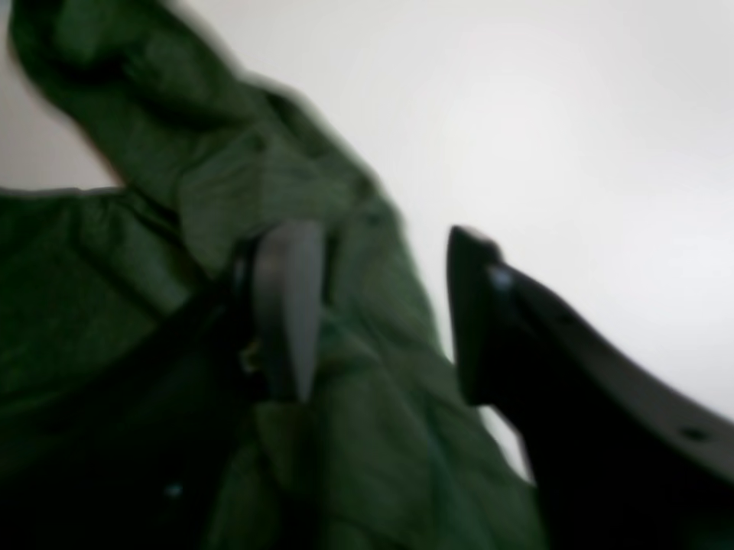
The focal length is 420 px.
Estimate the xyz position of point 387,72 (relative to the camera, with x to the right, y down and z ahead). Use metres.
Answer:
(0.011, -0.111, 0.230)

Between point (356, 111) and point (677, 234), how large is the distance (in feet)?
0.54

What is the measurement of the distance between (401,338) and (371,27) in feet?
0.61

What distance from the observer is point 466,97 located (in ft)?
0.71

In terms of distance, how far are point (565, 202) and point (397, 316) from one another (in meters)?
0.10

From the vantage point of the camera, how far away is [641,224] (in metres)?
0.18

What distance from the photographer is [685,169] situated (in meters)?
0.18

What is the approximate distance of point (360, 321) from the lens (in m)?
0.17

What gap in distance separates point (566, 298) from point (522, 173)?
0.06 m

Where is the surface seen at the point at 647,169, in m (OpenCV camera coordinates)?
(0.128, -0.048, 0.187)

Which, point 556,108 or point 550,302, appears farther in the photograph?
point 556,108

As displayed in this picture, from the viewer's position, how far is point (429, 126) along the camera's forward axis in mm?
215

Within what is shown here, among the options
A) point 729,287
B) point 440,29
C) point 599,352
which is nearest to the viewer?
point 599,352

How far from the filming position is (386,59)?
23.3 centimetres

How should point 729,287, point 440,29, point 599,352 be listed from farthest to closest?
1. point 440,29
2. point 729,287
3. point 599,352

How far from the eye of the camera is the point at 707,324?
0.17 metres

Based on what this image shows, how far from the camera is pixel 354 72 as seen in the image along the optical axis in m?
0.23

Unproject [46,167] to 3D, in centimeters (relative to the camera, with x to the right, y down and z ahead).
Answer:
(-20.8, -7.0, 27.6)

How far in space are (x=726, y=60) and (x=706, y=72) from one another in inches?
0.49

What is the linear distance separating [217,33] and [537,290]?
10.66 inches

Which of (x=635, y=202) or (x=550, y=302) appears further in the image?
(x=635, y=202)

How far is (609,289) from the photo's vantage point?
0.18 meters
